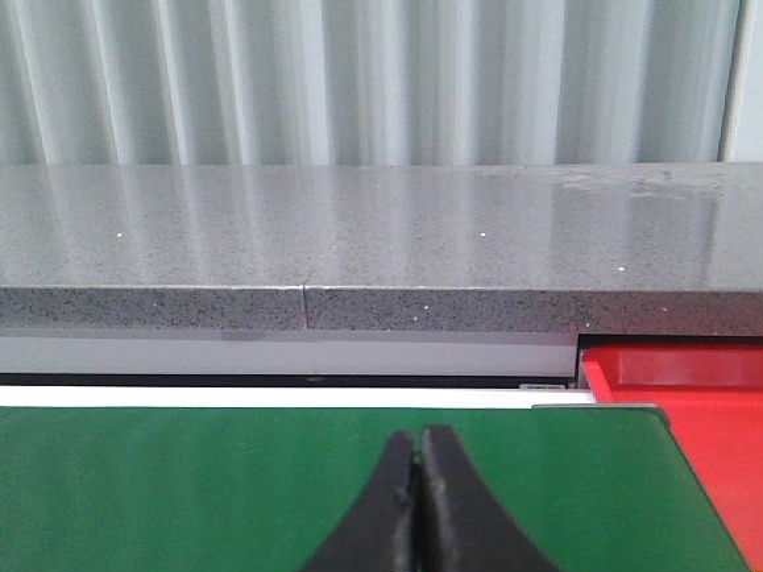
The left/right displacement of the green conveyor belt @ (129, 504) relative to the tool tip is 14 cm left.
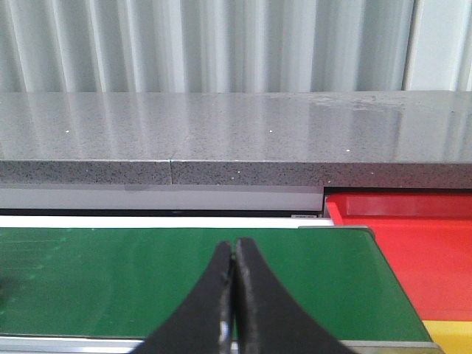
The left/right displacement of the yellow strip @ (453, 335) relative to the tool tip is 18 cm right.
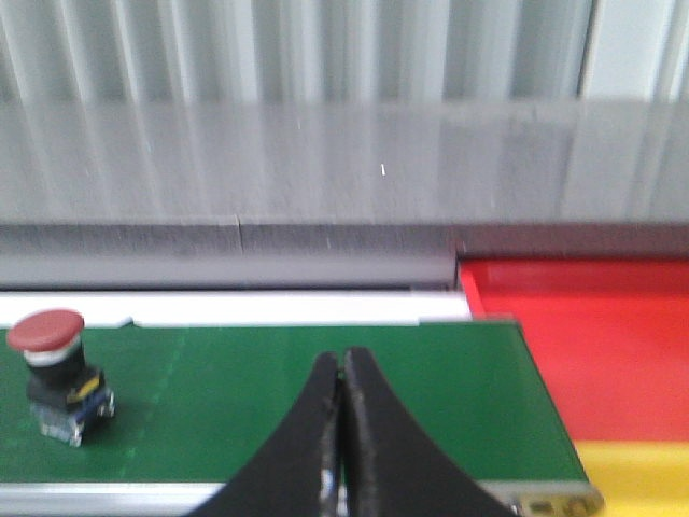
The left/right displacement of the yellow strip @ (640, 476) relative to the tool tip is 18 cm right.
